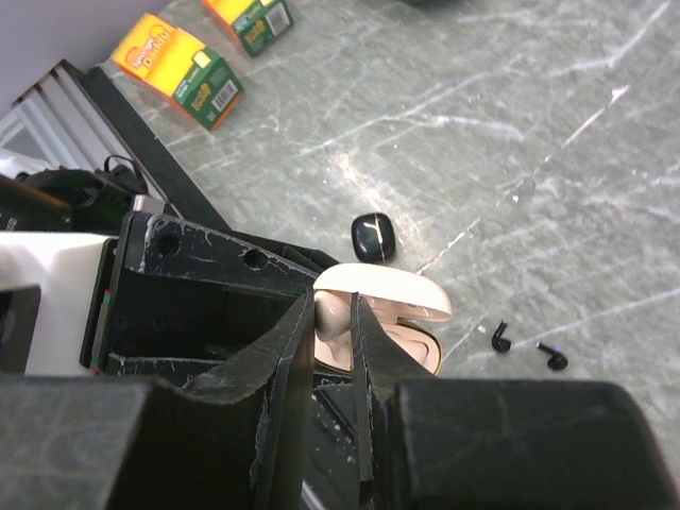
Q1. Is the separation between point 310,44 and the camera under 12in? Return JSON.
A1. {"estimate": false}

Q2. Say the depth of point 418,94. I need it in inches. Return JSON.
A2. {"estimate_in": 19.1}

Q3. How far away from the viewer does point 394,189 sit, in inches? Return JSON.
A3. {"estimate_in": 18.4}

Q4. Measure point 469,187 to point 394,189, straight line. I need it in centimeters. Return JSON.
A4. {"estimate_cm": 8.1}

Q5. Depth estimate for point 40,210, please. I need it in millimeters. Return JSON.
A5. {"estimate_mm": 204}

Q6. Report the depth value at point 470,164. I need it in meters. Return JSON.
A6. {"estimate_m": 0.458}

